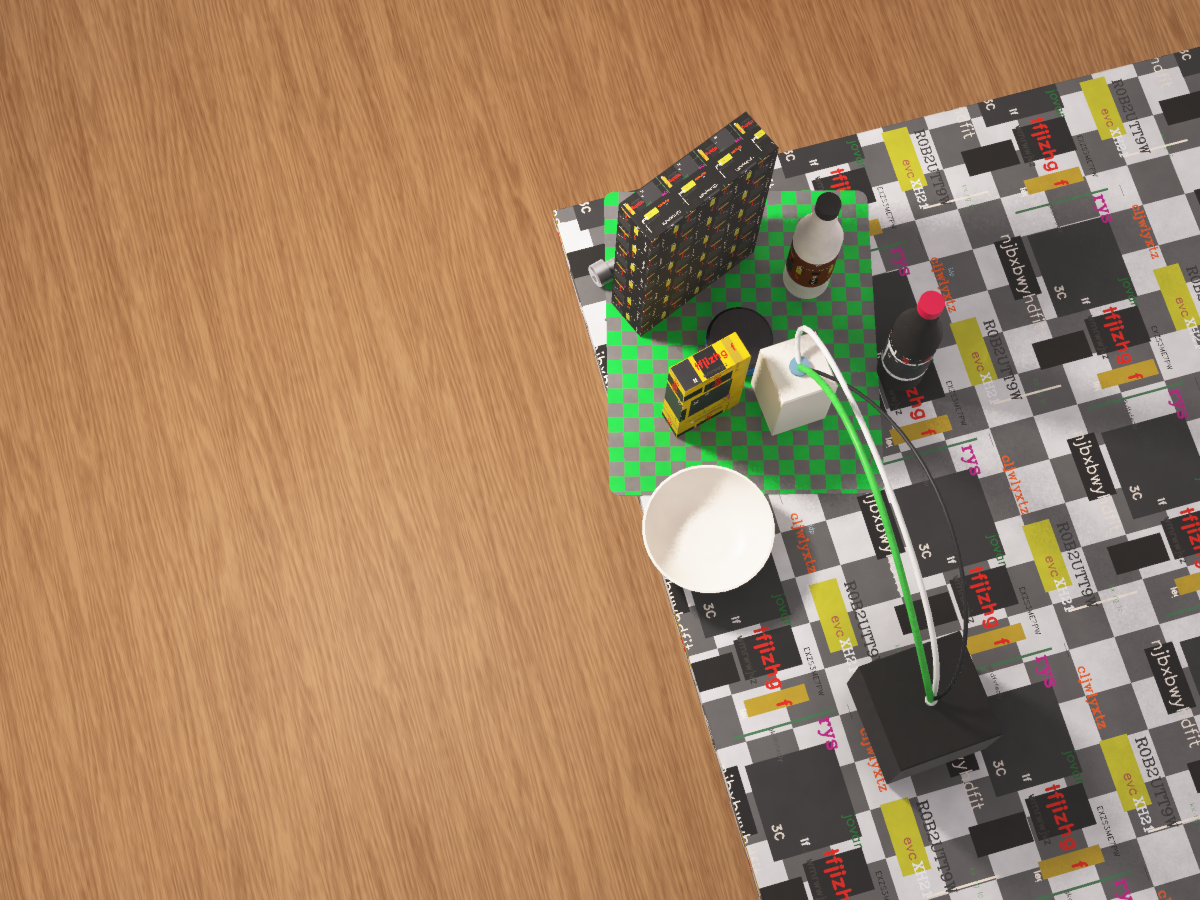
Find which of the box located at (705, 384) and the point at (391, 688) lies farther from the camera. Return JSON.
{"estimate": "point at (391, 688)"}
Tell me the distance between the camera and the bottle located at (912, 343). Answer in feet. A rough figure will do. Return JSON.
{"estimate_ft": 8}
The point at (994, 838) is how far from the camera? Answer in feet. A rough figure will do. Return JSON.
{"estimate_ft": 8}
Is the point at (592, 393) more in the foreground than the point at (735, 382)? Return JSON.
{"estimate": false}
